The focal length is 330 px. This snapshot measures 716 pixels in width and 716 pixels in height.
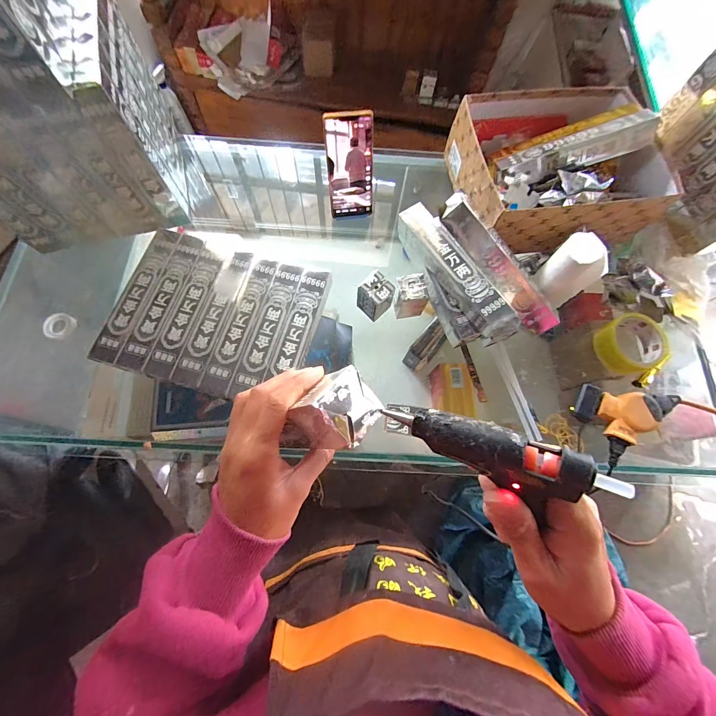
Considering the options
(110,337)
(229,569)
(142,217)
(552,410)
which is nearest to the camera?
(229,569)

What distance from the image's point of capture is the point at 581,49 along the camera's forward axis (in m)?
1.030

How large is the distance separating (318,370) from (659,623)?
0.306 metres

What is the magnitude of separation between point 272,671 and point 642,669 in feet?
0.774

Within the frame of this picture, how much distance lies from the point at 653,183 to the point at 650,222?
6.0cm

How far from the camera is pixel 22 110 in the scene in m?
0.362

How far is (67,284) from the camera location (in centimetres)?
140.8

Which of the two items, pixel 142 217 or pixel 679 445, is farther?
pixel 679 445

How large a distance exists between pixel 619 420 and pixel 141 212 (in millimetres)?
793

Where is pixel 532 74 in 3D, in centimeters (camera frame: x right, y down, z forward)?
(65.1, -105.7, 121.4)

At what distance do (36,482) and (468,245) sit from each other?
0.848 metres

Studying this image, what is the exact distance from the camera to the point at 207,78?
1225 millimetres

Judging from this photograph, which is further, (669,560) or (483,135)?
(669,560)

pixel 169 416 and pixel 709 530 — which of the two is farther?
pixel 709 530

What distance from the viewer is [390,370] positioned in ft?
2.543

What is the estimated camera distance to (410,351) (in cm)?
69.8

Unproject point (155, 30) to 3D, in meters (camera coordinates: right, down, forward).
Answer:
(-0.703, -1.140, 1.136)

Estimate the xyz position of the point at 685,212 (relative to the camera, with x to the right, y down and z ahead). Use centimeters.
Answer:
(57.8, -25.7, 57.7)

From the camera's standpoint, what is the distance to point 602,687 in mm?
223

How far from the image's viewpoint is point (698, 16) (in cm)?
89.4

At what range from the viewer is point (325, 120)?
1.554ft

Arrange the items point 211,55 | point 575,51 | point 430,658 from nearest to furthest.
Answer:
1. point 430,658
2. point 575,51
3. point 211,55

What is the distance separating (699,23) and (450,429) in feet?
4.817
